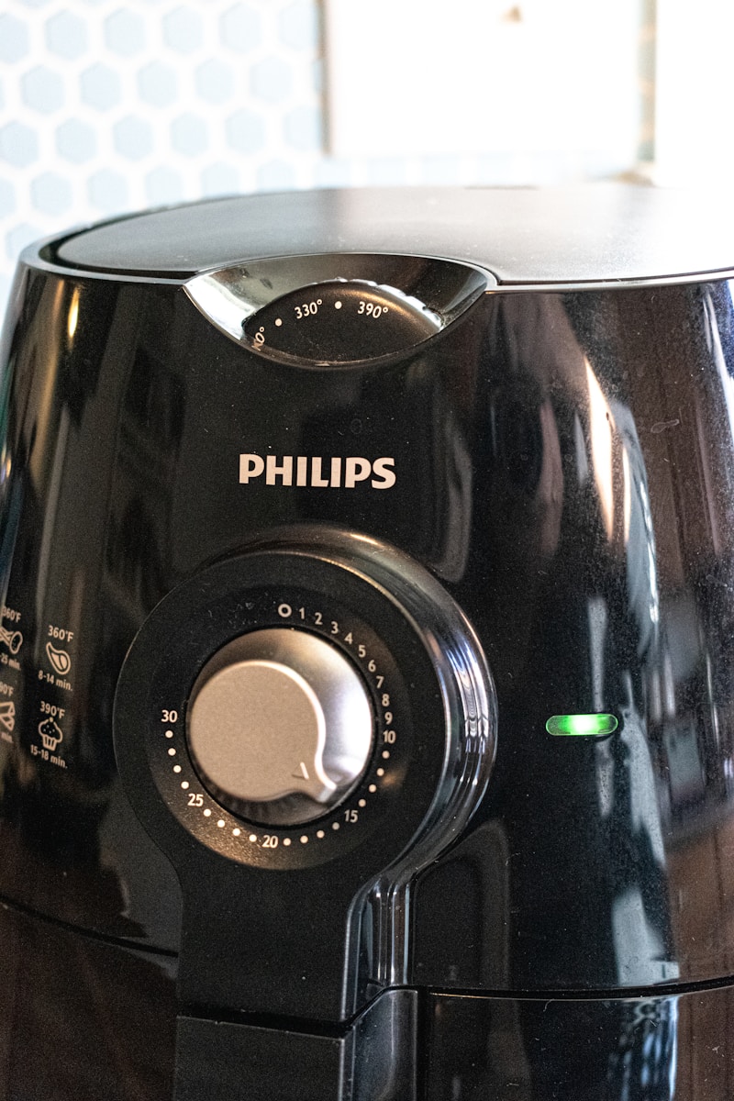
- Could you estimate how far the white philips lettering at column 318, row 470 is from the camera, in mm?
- 568 millimeters.
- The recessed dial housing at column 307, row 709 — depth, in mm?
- 532 millimeters.
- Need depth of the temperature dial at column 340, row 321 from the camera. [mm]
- 571 millimeters.
